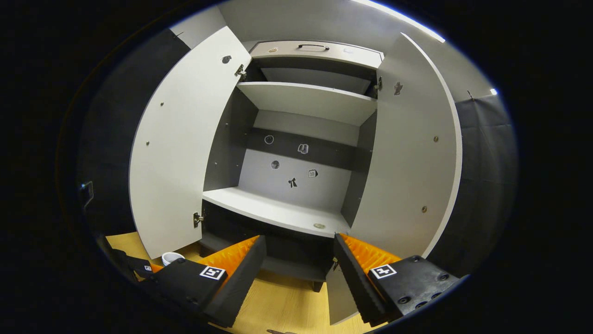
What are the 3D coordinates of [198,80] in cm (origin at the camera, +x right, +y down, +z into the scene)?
(-25.6, -26.2, 24.6)

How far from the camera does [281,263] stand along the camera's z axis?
0.442 m

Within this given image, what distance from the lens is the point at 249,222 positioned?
0.674m

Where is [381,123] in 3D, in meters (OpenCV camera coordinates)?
(0.220, -0.140, 0.327)

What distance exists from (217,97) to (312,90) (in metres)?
0.302

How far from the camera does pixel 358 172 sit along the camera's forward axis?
0.520 meters

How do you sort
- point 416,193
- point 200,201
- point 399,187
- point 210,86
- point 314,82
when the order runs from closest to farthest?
point 416,193 → point 399,187 → point 210,86 → point 200,201 → point 314,82

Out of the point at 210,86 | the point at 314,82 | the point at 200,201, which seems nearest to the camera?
the point at 210,86

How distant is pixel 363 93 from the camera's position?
57.2 cm

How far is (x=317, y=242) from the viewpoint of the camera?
2.086 ft

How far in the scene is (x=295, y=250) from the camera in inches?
21.65

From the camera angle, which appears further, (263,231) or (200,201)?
(263,231)

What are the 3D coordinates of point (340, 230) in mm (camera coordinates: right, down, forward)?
(130, 206, 402)

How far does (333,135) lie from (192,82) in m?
0.593

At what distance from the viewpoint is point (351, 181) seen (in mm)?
595

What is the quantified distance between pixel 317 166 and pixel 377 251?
1.872 feet

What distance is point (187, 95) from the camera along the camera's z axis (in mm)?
240

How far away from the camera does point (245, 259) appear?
0.095m

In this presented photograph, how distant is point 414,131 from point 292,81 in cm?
65.9

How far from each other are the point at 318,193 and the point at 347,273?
569 mm

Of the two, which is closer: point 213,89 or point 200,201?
point 213,89

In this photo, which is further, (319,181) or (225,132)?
(319,181)

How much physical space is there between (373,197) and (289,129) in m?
0.515
